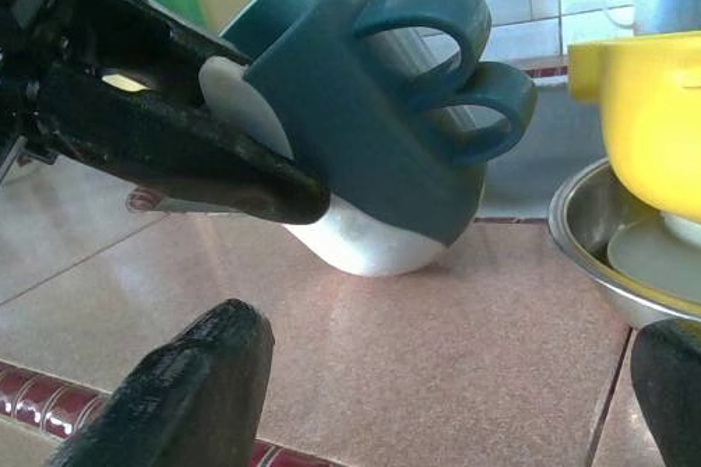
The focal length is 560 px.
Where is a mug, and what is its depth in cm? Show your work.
Location: (347, 97)
Opposite edges: (295, 158), (489, 30)
Size in the image = sqrt((489 - 295)^2 + (158 - 30)^2) = 232 px
Physical size ≈ 6.1 cm
Distance from the camera = focal length * physical size / size in the image = 560 * 6.1 / 232 = 14.7 cm
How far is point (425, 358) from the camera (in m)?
0.175
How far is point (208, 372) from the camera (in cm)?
7.2
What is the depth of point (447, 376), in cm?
16.6
